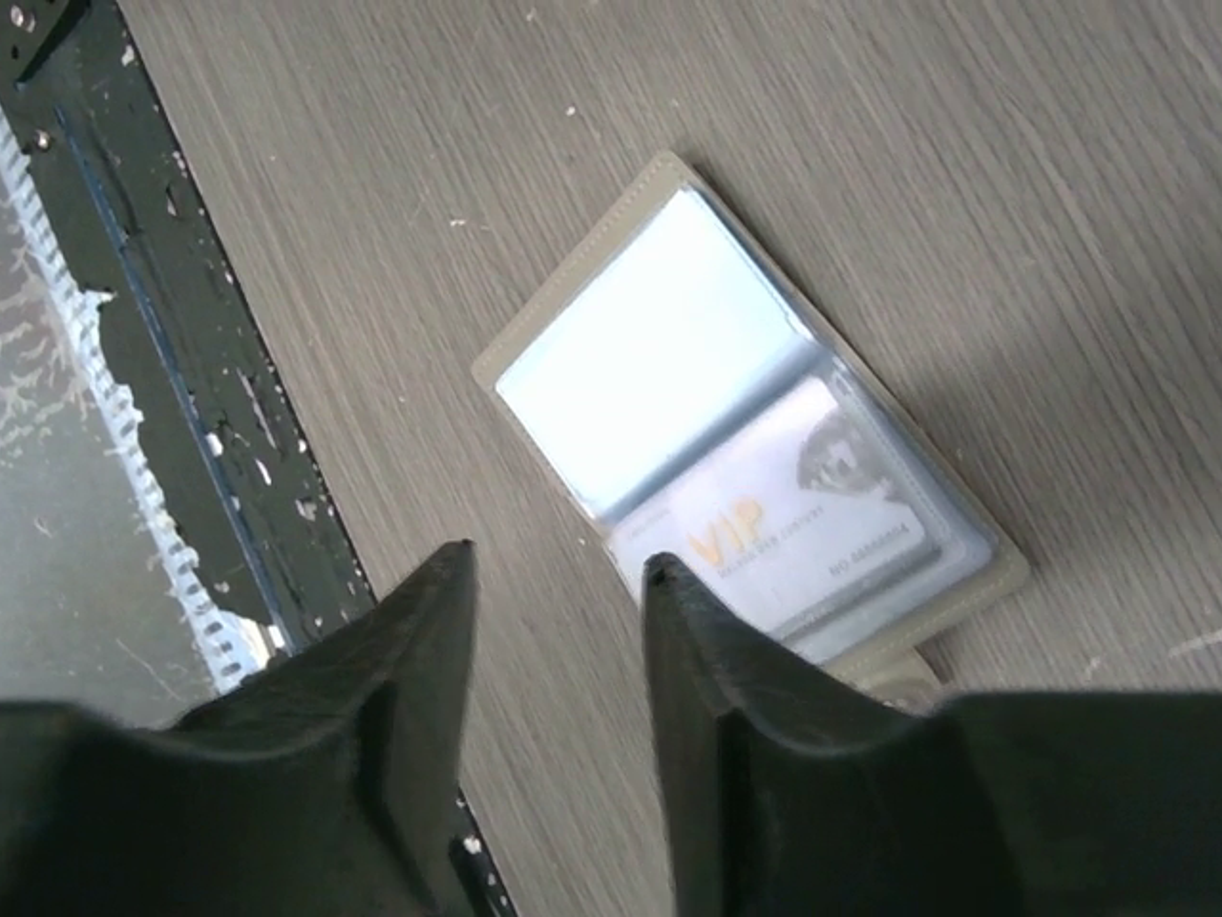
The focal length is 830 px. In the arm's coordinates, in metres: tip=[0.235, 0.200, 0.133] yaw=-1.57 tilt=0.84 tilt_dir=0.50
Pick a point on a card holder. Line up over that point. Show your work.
Card holder: at (726, 440)
Going straight down, the gripper lands at: (737, 477)
Error right in the image ~ -0.005 m
Error up in the image ~ 0.010 m
Image right, in the arm's axes = (cos(yaw), sin(yaw)) = (cos(-1.57), sin(-1.57)) = (0.001, -1.000)
Image up, in the arm's axes = (-sin(yaw), cos(yaw)) = (1.000, 0.001)
Move = error right * image right + error up * image up = -0.005 * (0.001, -1.000) + 0.010 * (1.000, 0.001) = (0.010, 0.005) m
New position = tip + move = (0.235, 0.200) + (0.010, 0.005) = (0.245, 0.205) m
Distance to move = sqrt(0.010**2 + 0.005**2) = 0.011 m
Lined up to begin with (within 0.02 m)? 0.011 < 0.02, so yes
